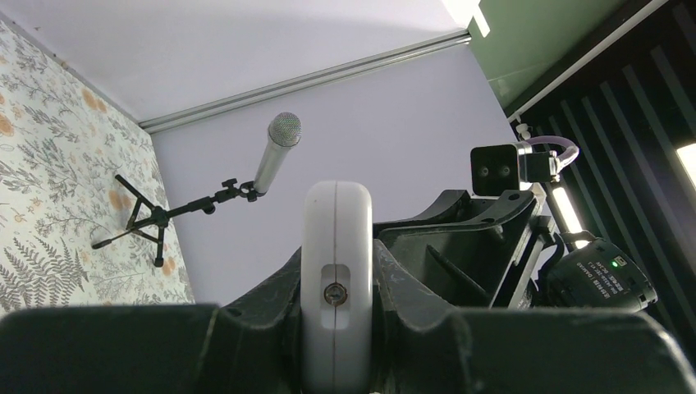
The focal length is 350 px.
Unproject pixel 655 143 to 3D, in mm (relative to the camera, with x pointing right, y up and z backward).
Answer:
(1770, 334, -2021)

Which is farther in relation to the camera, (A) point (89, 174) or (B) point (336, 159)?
(B) point (336, 159)

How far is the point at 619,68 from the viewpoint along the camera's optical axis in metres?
2.104

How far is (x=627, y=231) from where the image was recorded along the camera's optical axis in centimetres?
222.0

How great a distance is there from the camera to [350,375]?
7.9 cm

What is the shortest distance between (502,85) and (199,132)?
2124 millimetres

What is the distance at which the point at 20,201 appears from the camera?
0.414 meters

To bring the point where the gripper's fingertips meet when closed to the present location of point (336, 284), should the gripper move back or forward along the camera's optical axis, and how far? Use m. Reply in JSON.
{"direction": "back", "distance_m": 0.070}

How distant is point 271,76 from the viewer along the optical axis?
92.0 centimetres

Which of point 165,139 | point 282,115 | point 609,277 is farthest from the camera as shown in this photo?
point 165,139

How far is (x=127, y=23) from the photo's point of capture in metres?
0.609

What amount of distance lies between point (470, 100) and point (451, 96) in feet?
0.182

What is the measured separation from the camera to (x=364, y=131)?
971mm

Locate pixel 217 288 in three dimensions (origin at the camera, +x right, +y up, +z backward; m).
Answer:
(-0.327, -0.216, -0.867)

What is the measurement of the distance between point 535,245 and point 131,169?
0.776 metres

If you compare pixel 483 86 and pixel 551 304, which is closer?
pixel 551 304

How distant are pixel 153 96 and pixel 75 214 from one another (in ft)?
1.387

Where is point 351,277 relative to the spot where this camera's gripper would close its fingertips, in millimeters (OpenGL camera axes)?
(3, 1, 70)

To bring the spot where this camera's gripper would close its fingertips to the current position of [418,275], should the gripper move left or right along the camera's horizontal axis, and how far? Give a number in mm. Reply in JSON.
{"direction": "right", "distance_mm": 39}

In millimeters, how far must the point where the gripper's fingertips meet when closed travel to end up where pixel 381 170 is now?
816

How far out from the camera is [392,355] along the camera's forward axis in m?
0.076

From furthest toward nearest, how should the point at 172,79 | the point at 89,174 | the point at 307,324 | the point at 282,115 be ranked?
the point at 172,79
the point at 89,174
the point at 282,115
the point at 307,324

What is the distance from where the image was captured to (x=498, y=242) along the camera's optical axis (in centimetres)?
21.7

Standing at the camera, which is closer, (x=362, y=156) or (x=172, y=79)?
(x=172, y=79)

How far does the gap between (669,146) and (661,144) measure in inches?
2.55

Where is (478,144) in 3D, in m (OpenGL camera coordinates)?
(0.359, 0.159, -0.984)

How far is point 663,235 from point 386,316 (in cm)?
272.0
